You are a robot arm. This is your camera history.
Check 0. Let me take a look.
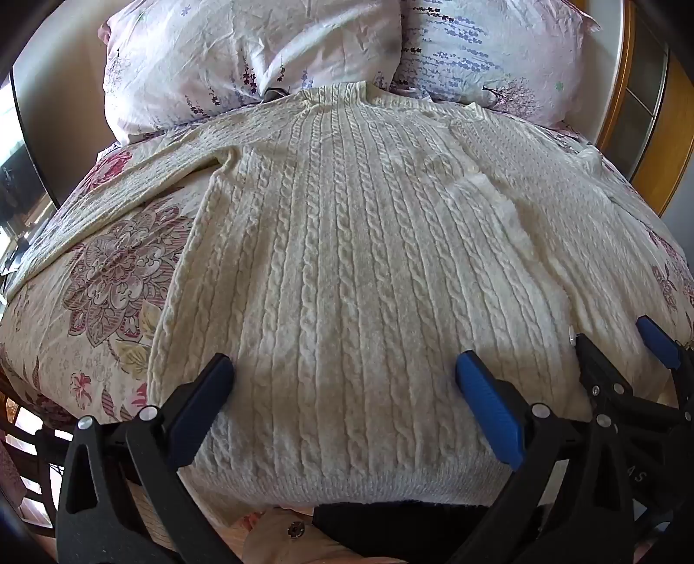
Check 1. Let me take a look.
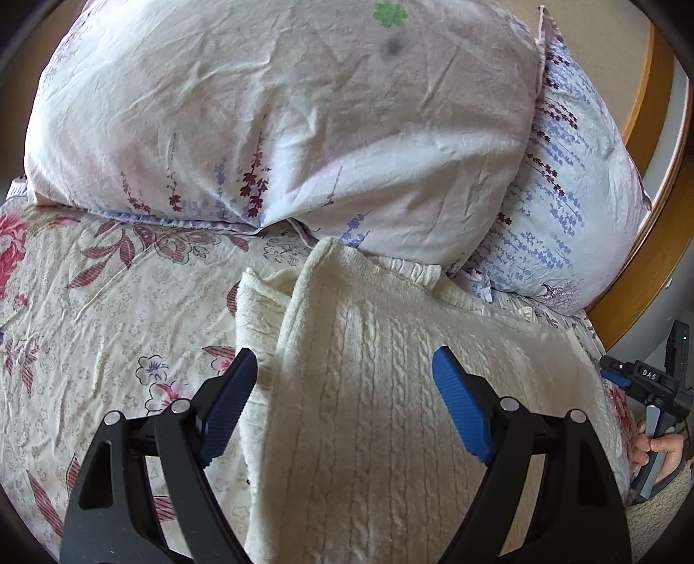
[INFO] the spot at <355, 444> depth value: 0.103 m
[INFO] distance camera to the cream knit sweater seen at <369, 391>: 0.126 m
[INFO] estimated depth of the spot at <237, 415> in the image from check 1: 0.081 m
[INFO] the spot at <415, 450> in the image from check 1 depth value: 0.110 m
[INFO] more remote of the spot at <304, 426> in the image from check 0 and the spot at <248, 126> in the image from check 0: the spot at <248, 126> in the image from check 0
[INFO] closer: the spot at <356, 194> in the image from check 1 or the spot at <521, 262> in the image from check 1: the spot at <356, 194> in the image from check 1
